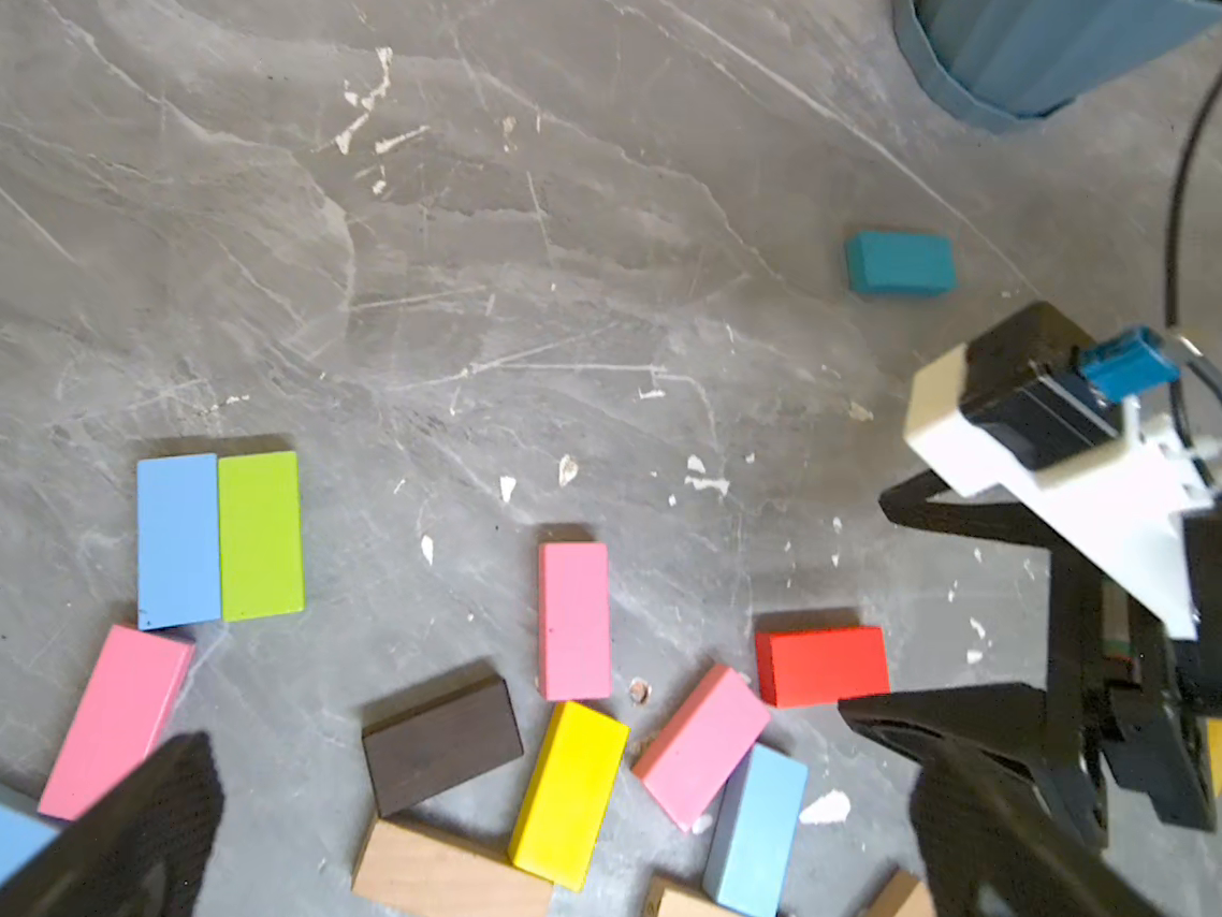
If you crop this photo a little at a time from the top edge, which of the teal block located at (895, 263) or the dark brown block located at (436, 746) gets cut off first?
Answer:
The teal block
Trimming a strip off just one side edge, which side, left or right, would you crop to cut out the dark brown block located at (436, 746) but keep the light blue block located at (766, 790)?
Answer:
Left
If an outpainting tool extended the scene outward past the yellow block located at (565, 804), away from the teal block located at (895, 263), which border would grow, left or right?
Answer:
Left
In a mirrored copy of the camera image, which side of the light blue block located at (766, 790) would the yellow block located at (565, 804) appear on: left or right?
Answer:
Right
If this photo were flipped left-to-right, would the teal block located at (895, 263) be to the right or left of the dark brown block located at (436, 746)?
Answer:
Left
